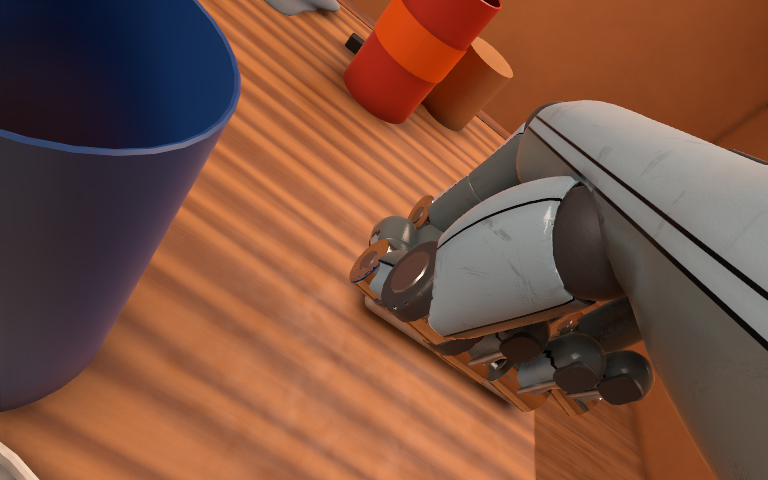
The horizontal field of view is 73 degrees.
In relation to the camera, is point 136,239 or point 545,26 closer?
point 136,239

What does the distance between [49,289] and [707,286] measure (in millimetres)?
243

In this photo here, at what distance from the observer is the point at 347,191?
635 millimetres

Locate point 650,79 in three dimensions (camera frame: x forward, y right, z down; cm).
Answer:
(261.0, 134.7, -81.1)

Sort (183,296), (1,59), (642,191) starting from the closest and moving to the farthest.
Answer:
1. (642,191)
2. (1,59)
3. (183,296)

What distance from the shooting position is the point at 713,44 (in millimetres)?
2458

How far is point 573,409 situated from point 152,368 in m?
0.314

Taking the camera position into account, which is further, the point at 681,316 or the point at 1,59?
the point at 1,59

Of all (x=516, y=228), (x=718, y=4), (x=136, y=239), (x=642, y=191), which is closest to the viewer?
(x=642, y=191)

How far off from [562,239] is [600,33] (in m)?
2.822

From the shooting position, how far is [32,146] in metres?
0.158

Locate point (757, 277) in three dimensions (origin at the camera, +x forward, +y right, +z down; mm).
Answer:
(60, 44, 4)

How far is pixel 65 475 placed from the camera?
1.004 ft

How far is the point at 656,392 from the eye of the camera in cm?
211.0

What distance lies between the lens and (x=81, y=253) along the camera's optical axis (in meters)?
0.211

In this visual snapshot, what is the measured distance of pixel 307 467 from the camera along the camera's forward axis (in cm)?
39.8

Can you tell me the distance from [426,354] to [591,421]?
1.669 m

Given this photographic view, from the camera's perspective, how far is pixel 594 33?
2.535m

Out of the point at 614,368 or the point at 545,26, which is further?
the point at 545,26

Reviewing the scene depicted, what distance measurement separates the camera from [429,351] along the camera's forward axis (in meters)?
0.555

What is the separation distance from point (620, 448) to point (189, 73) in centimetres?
213.7

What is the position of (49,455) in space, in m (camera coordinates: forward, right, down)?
(0.307, -0.199, 0.128)

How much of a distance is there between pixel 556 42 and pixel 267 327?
2585mm
